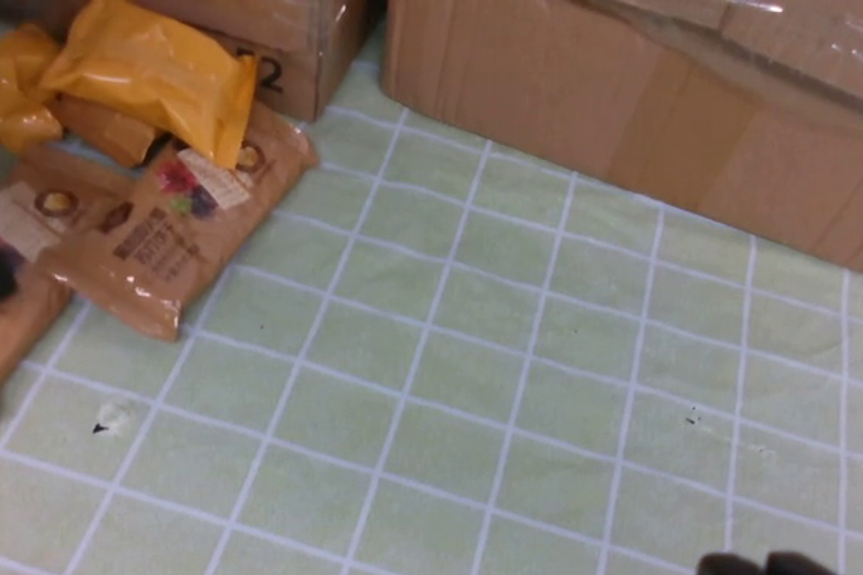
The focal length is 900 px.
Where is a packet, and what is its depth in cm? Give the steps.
Pixel: (135, 60)
Endpoints: (69, 36), (248, 115)
Apparent span = sqrt((248 - 69)^2 + (115 - 36)^2) = 196 px
True span: about 8.9 cm
Distance = focal length * true span / apparent span = 900 * 8.9 / 196 = 40.9 cm
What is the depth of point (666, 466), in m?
0.402
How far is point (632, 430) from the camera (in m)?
0.410
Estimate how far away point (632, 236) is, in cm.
47.7
